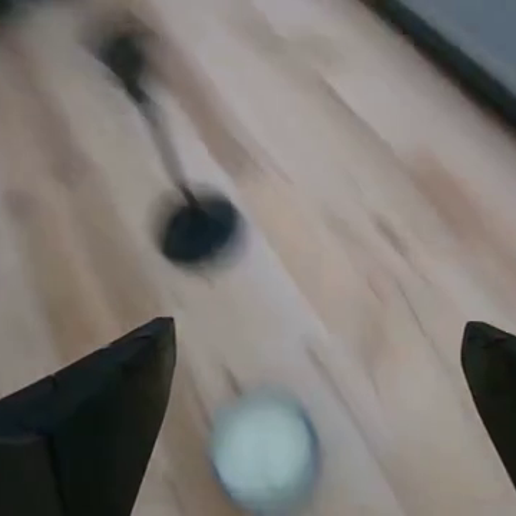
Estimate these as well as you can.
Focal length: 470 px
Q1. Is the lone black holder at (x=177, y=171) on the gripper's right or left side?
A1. Left.

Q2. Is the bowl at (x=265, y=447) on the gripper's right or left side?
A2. Left.

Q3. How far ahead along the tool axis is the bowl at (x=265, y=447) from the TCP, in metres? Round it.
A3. 0.10m.

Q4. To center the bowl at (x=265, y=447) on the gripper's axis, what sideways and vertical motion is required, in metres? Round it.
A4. 0.02m to the left, 0.13m down.

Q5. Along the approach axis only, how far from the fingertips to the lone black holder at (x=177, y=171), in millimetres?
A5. 294mm.

